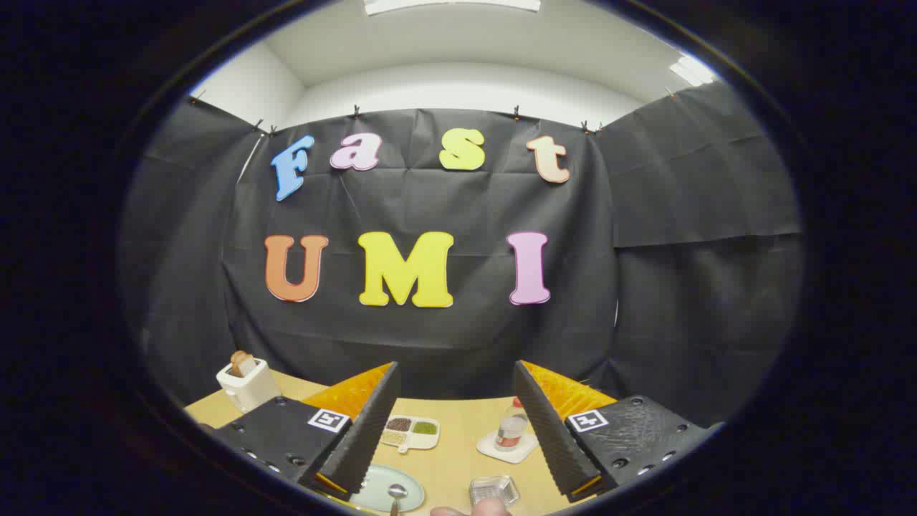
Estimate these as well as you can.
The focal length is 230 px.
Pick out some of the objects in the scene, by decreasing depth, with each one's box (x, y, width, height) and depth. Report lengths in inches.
orange letter: [527, 135, 43, 48]; 34.9 in
yellow letter: [439, 128, 46, 43]; 33.3 in
pink letter: [506, 232, 44, 73]; 32.7 in
pink letter: [330, 133, 52, 38]; 30.8 in
yellow letter: [358, 231, 95, 76]; 30.6 in
blue letter: [271, 135, 44, 66]; 28.2 in
orange letter: [264, 235, 64, 67]; 26.9 in

